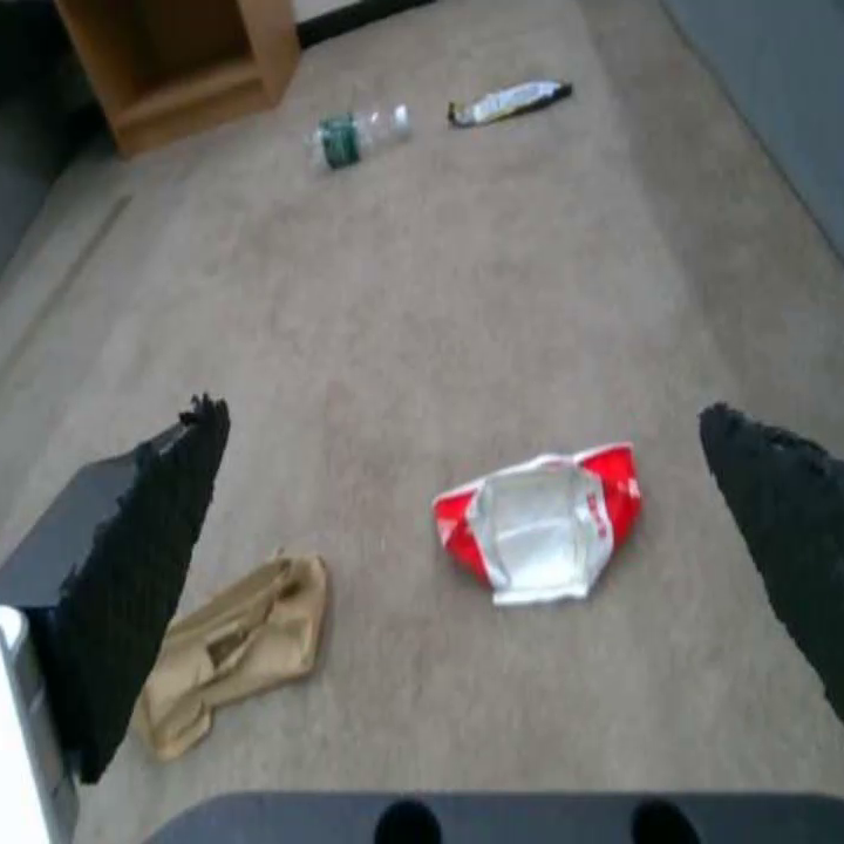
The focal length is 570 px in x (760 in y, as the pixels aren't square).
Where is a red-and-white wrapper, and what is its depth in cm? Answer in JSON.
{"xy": [538, 525], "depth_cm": 41.3}
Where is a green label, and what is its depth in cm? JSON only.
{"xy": [339, 130], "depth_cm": 95.8}
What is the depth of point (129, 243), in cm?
104.6
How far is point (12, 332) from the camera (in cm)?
94.7
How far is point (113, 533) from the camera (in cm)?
8.0
